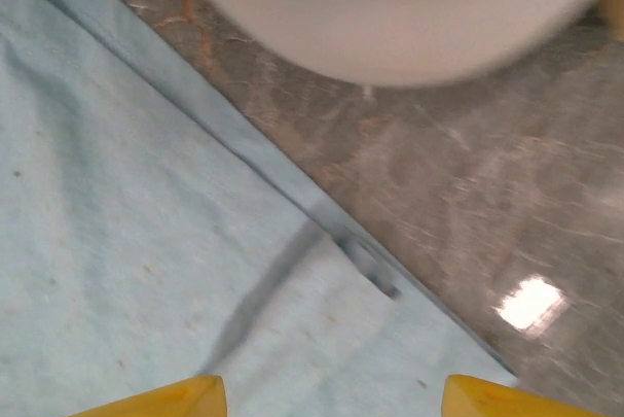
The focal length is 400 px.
Query: Can you tell how far the pale blue cloth at pixel (168,252) is from the camera?
Result: 6.7 inches or so.
Query: sideways move needed to align with the pale blue cloth at pixel (168,252)?
Result: My estimate is 2.8 inches left.
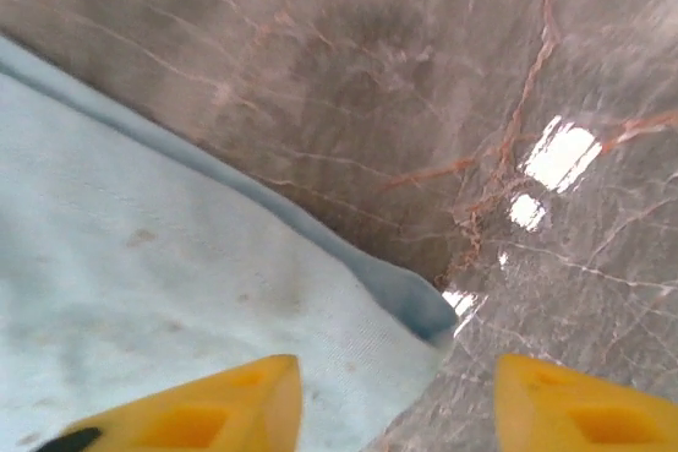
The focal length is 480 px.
Query: Can you tell how far the pale blue cloth at pixel (156,270) is from the camera?
Result: 4.4 inches or so.
Query: sideways move needed to align with the pale blue cloth at pixel (156,270)?
Result: My estimate is 2.2 inches left.
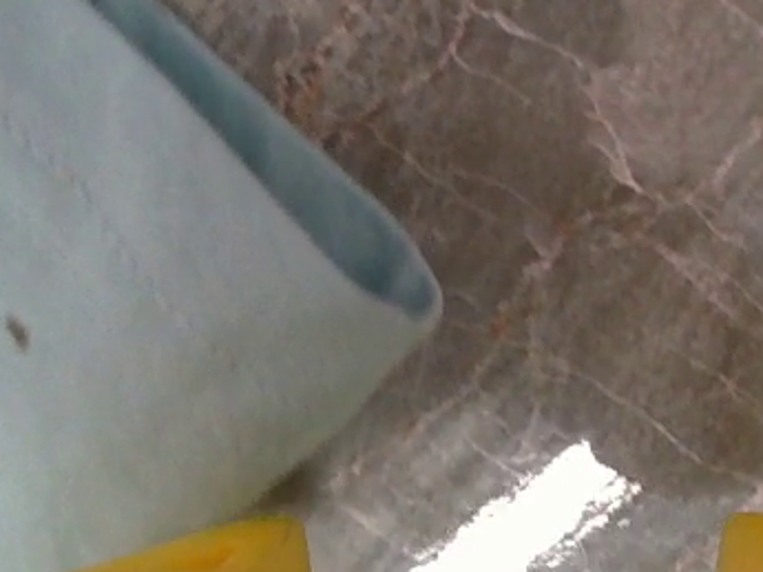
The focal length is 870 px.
Query: Can you tell how far the pale blue cloth at pixel (96,299) is from the camera?
Result: 3.5 inches or so.
Query: sideways move needed to align with the pale blue cloth at pixel (96,299)?
Result: My estimate is 1.7 inches left.
